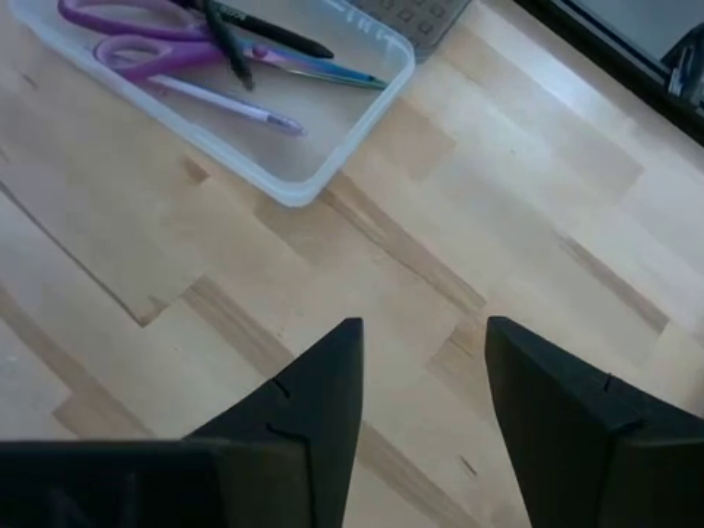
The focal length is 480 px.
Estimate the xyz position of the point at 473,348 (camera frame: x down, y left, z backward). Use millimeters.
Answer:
(50, -72, -276)

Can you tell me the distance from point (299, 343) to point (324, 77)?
0.588 feet

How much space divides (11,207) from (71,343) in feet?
0.289

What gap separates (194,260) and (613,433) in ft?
0.837

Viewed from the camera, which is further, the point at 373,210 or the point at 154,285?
the point at 373,210

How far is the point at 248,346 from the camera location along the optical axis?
0.877ft

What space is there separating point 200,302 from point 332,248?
0.080 metres

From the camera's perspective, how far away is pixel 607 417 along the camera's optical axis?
2.39 inches

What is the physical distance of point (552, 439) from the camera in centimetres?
7.3

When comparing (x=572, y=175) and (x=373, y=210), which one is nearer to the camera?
(x=373, y=210)

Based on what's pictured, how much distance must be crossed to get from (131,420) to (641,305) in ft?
1.005

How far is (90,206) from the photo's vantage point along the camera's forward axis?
0.286 m

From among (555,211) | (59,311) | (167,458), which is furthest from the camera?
(555,211)

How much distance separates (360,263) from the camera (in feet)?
0.944

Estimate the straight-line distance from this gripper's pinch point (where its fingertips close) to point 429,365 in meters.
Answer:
0.169

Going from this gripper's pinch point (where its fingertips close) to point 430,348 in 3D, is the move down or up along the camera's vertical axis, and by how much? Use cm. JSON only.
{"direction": "down", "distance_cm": 3.1}

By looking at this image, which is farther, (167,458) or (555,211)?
(555,211)

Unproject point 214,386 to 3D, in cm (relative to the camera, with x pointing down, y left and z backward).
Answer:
(6.5, 7.2, -25.9)

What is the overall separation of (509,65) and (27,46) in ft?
1.068

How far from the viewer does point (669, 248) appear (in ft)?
1.013

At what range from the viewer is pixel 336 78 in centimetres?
32.4

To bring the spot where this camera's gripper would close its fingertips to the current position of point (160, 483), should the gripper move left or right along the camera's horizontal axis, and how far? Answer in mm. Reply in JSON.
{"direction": "left", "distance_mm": 33}

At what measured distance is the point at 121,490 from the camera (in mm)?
34

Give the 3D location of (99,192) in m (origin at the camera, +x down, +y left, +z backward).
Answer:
(-0.041, 0.146, -0.289)

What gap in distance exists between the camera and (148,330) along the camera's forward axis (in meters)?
0.266

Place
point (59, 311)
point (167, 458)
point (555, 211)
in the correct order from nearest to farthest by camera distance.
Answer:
point (167, 458) → point (59, 311) → point (555, 211)

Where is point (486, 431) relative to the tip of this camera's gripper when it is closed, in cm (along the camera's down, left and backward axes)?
(7.6, -5.5, -15.3)
